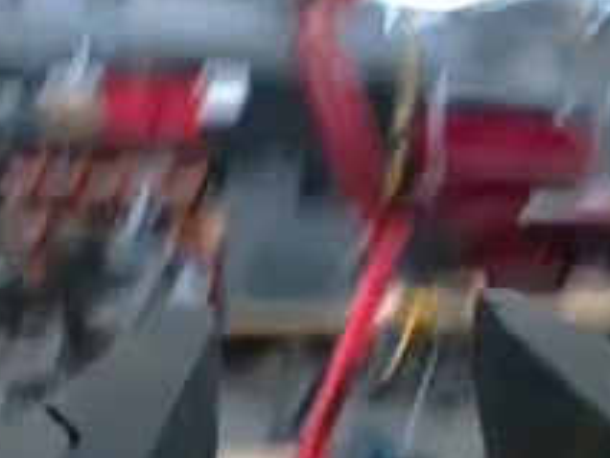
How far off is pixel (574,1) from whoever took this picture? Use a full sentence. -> The depth of pixel (574,1) is 4.48 m.
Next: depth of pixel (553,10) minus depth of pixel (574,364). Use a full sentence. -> The extra depth of pixel (553,10) over pixel (574,364) is 4.39 m.
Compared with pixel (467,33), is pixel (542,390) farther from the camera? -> Nope
